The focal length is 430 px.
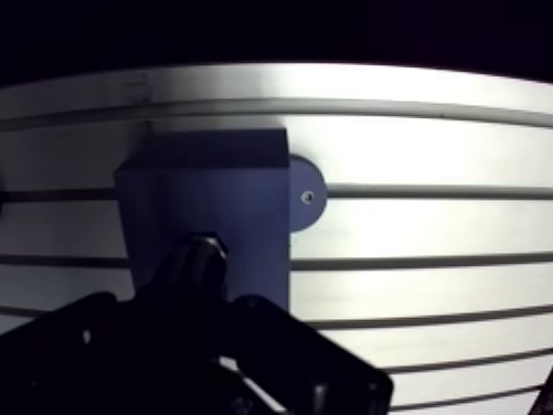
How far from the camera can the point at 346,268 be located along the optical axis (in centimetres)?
27.0

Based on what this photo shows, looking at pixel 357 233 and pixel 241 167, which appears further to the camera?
pixel 357 233

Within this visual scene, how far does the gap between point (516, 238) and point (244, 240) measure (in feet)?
0.639

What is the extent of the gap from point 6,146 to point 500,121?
314 mm

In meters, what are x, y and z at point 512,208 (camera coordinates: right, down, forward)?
(0.156, -0.001, 0.249)

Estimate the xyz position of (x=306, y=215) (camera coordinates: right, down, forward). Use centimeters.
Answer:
(1.7, 0.5, 24.0)

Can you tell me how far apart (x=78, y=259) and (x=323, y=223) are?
0.561 ft

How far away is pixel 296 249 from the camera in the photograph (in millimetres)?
261

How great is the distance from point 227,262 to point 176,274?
0.040 m

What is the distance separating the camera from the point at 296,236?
25.7 centimetres

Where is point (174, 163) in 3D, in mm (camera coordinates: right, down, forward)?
(-43, -19, 177)

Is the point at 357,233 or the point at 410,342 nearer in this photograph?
the point at 357,233

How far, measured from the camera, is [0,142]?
0.233 meters

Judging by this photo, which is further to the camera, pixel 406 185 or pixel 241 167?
pixel 406 185

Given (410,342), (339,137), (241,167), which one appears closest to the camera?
(241,167)

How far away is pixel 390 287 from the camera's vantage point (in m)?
0.274

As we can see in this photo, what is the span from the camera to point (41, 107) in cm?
22.4

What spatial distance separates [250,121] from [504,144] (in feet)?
0.508

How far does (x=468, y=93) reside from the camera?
22.0 centimetres

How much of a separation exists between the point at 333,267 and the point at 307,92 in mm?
113

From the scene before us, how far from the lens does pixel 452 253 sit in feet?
0.858

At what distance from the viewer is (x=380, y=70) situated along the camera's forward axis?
0.711 ft

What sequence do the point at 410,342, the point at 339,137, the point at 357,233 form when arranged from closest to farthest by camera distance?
the point at 339,137 < the point at 357,233 < the point at 410,342
